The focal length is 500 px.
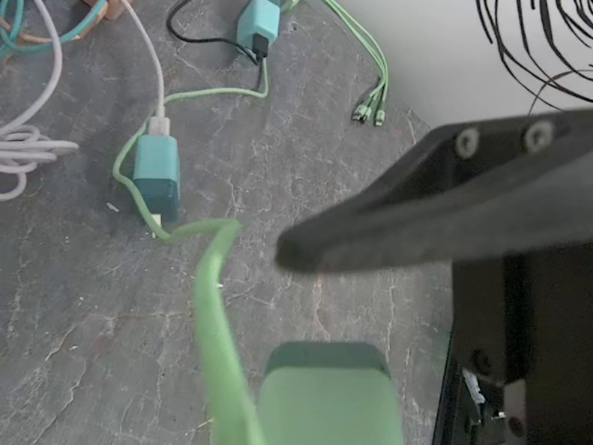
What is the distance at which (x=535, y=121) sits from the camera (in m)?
0.116

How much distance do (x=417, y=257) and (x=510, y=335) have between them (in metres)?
0.070

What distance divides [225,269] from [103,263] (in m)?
0.087

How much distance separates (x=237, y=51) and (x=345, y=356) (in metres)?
0.414

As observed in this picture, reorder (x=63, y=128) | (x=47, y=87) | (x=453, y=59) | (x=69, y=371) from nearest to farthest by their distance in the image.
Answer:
(x=69, y=371) → (x=47, y=87) → (x=63, y=128) → (x=453, y=59)

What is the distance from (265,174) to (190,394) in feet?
0.592

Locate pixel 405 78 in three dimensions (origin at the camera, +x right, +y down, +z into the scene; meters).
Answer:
(0.146, -0.178, 0.651)

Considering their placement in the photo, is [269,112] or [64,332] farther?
[269,112]

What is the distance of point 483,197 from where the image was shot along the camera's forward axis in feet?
0.286

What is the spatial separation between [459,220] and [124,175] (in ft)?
1.044

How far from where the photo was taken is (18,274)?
0.306m

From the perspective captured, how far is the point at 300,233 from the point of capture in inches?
3.65

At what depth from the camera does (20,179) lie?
0.307 metres

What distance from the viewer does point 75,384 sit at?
0.302 metres

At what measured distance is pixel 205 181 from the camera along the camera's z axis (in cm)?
40.0

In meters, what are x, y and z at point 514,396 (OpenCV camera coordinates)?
(0.064, 0.047, 0.144)

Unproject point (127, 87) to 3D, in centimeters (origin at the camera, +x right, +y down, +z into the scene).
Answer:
(-12.8, -9.7, 39.2)

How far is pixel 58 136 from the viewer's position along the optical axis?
1.142 feet

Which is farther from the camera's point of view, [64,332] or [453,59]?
[453,59]

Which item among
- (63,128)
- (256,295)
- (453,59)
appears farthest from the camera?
(453,59)

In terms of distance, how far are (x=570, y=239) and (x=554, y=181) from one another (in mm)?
10

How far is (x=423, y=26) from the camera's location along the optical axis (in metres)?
0.597

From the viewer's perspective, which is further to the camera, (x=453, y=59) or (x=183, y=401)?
(x=453, y=59)
